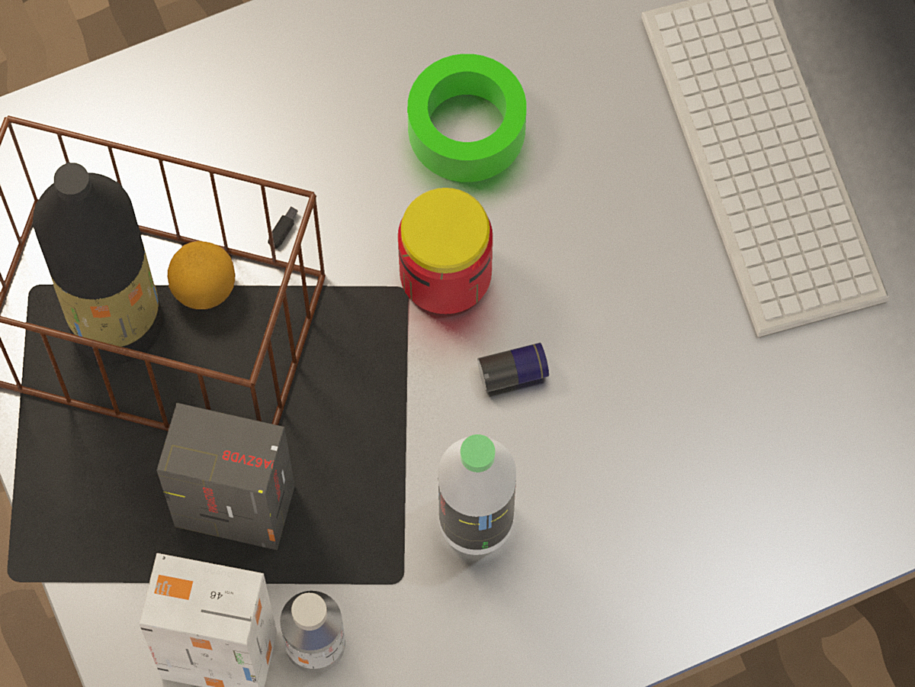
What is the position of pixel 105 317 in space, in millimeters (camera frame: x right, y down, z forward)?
(-317, -23, 2337)

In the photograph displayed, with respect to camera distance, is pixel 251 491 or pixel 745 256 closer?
pixel 251 491

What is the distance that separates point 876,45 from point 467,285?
50.1 cm

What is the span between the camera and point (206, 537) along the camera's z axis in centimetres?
237.6

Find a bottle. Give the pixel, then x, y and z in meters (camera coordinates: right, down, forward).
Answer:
(476,495), at (0.017, 0.131, 2.240)

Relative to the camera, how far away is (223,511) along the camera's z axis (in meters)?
2.300

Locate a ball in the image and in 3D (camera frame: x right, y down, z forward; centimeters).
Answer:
(200, 275), at (-23.8, -6.3, 240.8)

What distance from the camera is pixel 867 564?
2368mm

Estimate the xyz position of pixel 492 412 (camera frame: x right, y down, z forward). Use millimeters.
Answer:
(33, 65, 2424)

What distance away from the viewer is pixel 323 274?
2466 millimetres

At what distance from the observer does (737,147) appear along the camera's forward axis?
250.8 cm

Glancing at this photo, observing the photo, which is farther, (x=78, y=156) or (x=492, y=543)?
(x=78, y=156)

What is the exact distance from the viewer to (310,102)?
8.352ft

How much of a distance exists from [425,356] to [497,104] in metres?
0.272

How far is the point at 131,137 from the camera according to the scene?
99.66 inches

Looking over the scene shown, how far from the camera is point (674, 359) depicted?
2.444m

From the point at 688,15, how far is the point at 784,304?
1.052ft

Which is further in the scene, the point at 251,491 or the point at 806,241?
the point at 806,241

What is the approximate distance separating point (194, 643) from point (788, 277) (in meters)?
0.678
